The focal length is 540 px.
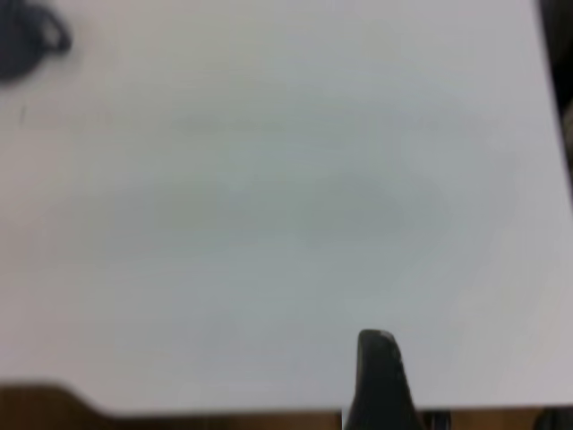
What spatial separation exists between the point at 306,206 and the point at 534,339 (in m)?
0.21

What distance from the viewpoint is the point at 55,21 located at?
0.51m

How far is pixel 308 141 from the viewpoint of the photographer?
506 mm

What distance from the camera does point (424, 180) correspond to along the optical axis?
1.614ft

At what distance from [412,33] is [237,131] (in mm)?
202

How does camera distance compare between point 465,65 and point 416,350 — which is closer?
point 416,350

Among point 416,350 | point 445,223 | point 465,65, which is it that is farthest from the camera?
point 465,65

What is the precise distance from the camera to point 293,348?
440mm

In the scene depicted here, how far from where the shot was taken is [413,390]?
0.43 m

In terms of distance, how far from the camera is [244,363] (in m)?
0.44

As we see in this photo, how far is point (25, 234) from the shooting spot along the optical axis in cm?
47.5

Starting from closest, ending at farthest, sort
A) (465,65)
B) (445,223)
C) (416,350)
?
1. (416,350)
2. (445,223)
3. (465,65)

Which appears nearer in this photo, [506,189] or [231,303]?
[231,303]

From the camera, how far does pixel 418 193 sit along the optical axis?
488mm

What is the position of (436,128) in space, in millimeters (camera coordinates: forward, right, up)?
(510, 144, 85)

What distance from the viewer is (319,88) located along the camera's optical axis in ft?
1.72

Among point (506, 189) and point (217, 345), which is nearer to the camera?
point (217, 345)

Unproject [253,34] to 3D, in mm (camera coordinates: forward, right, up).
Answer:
(545, -28, 185)

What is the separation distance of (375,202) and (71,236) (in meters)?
0.27

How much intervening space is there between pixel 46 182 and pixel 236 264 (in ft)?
0.62

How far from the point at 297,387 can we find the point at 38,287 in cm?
23.0

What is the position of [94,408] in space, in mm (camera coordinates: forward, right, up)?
(424, -144, -146)

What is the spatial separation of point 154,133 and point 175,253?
119 millimetres
